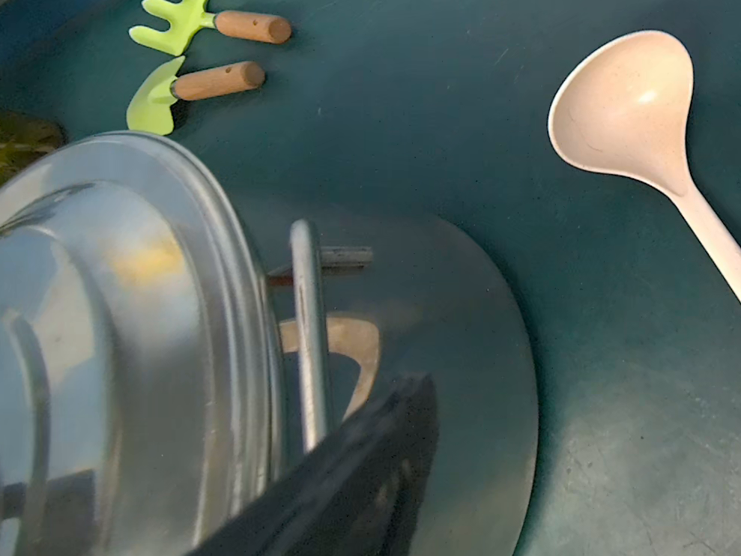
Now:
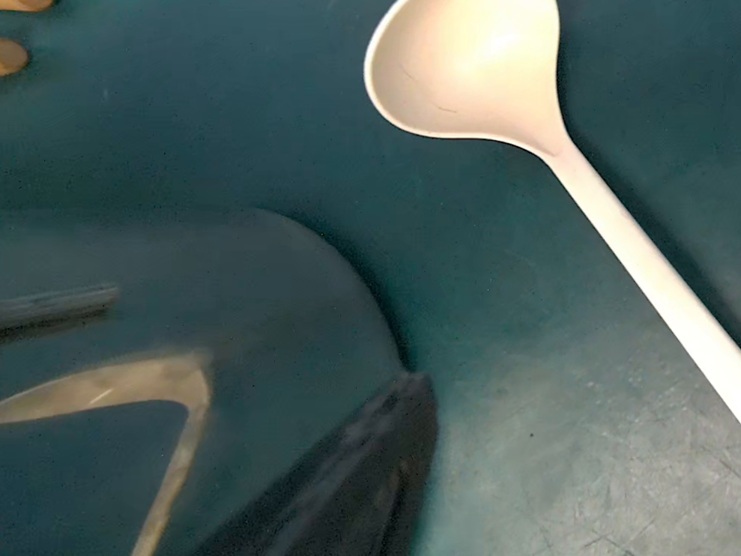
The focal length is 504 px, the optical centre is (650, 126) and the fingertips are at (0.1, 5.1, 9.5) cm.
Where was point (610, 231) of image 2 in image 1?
[725, 265]
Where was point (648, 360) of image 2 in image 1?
out of view
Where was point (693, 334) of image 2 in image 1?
out of view
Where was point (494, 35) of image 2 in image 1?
[639, 93]
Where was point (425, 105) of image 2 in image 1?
[580, 144]
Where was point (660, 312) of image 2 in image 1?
out of view
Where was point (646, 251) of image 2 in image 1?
out of view
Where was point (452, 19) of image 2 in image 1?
[612, 79]
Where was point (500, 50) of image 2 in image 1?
[642, 105]
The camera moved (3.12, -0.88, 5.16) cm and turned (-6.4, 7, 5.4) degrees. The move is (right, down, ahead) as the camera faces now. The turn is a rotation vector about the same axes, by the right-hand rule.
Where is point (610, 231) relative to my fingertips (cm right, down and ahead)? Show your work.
In image 1: (725, 265)
Lens distortion: small
With the camera's turn undone = (725, 265) rotated by (6.4, -7, -5.4) degrees = (672, 200)
Parallax in x = 672 − 610 = 62 px
Pixels from centre = 672 − 650 = 22 px
Depth = (focal length × move right − pixels from centre × move ahead) / parallax = (504 × 3.12 − 22 × 5.16) / 62 = (1572.48 − 113.52) / 62 = 1458.96 / 62 = 23.5 cm
Right of the camera ≈ -1.9 cm
Down from the camera ≈ 4.6 cm
From the fingertips = (right, down, depth) − fingertips = (-1.9, 4.6, 23.5) − (0.1, 5.1, 9.5) = (-2.0, -0.5, 14.0) cm
Would the fingertips close on that exact spot? no
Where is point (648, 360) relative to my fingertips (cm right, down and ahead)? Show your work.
In image 1: out of view, so can't triangulate
Estimated depth ≈ 23.8 cm
Right of the camera ≈ -0.1 cm
Down from the camera ≈ 10.3 cm
From the fingertips = (right, down, depth) − fingertips = (-0.1, 10.3, 23.8) − (0.1, 5.1, 9.5) = (-0.2, 5.2, 14.3) cm
Would the fingertips close on that exact spot? no
